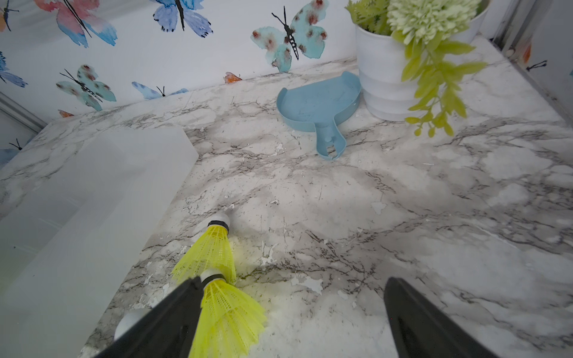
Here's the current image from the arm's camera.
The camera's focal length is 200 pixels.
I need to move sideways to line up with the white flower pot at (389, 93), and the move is 12.2 cm to the right.
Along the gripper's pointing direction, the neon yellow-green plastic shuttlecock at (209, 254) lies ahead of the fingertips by 8.0 cm.
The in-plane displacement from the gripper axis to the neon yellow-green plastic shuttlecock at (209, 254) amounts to 7.7 cm to the left and 6.1 cm down.
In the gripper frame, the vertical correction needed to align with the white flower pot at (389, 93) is 6.4 cm up.
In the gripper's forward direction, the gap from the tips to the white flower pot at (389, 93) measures 20.3 cm.
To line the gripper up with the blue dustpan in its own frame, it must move 3.8 cm up.
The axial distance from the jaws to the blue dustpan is 28.8 cm.
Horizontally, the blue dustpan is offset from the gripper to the right.
